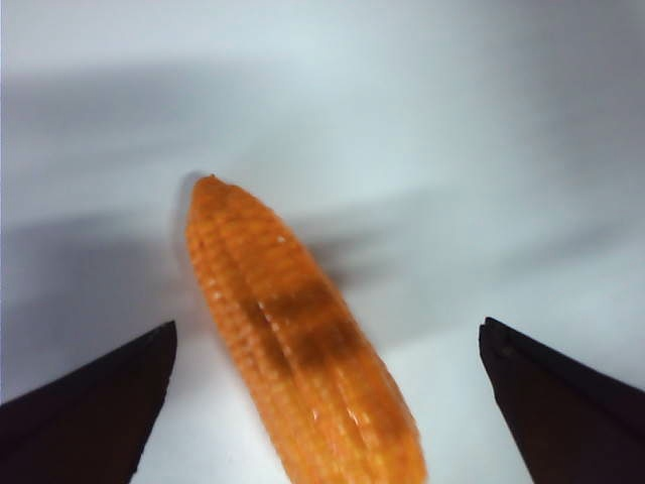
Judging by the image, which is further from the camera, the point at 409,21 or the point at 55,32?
the point at 409,21

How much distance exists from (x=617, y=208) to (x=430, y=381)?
0.15 m

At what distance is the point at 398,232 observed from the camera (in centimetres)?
22.5

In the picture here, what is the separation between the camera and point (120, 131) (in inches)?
7.70

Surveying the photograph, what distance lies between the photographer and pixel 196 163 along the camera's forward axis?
0.664 ft

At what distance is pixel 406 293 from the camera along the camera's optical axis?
22.1cm

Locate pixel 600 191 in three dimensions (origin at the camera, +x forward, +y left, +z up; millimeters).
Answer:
(263, -154, 30)

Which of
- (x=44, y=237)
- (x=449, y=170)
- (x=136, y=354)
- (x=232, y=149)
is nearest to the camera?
(x=136, y=354)

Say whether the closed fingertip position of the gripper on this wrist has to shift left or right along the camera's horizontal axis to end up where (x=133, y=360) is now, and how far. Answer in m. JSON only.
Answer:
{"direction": "left", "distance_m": 0.042}

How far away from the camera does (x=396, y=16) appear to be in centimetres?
24.8

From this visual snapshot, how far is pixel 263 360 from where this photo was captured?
0.478 ft

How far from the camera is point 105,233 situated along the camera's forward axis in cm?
18.8

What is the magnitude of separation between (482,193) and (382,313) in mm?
86

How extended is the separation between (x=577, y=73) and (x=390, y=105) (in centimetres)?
12.3

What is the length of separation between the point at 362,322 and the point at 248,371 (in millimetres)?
72

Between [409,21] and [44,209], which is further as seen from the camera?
[409,21]

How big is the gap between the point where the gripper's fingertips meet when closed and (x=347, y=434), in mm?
36

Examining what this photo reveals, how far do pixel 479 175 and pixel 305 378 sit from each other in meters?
0.15

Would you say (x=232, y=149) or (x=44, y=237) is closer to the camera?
(x=44, y=237)

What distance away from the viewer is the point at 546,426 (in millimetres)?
78

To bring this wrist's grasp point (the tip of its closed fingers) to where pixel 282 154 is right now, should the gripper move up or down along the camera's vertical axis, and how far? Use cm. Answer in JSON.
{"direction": "up", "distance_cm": 6.8}

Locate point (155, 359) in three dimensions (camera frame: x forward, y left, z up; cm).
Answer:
(10.4, 4.0, -2.6)

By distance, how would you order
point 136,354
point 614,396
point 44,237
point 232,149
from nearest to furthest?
point 614,396, point 136,354, point 44,237, point 232,149

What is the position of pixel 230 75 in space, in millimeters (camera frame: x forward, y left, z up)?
(214, 47, 78)

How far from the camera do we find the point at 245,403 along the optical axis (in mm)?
194

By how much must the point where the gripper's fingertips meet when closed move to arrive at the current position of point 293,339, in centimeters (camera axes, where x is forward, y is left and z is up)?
(1.3, 1.2, -0.4)

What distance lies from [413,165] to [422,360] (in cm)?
9.7
